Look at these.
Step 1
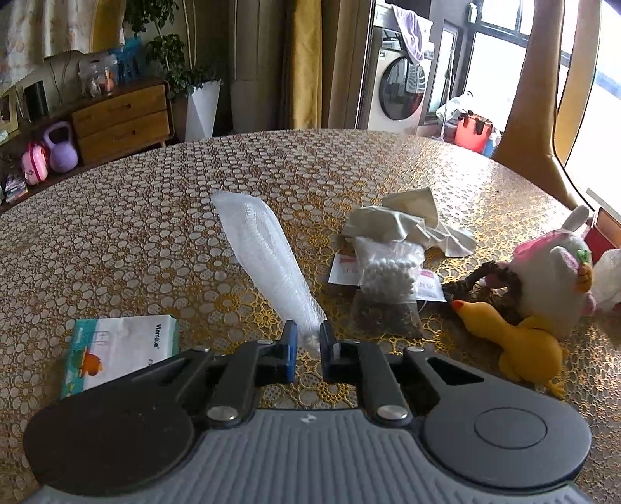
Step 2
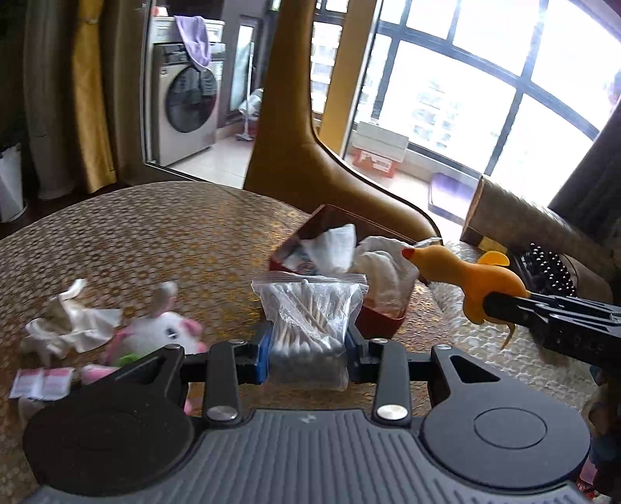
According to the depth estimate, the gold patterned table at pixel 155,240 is 41.2cm from the camera.
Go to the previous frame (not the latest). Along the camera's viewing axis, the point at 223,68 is 131.8cm out.
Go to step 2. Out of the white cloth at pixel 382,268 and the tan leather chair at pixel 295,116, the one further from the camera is the tan leather chair.
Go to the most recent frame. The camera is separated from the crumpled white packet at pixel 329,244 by 38.3cm.
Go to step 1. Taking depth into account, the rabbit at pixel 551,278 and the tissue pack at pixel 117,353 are 30.9cm apart.
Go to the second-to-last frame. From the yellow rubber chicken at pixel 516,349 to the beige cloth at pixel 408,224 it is 14.3cm.
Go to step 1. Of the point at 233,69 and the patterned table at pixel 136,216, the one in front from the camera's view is the patterned table at pixel 136,216.
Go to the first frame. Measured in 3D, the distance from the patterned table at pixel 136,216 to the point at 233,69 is 142.2cm.
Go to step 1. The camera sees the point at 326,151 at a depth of 42.6cm.
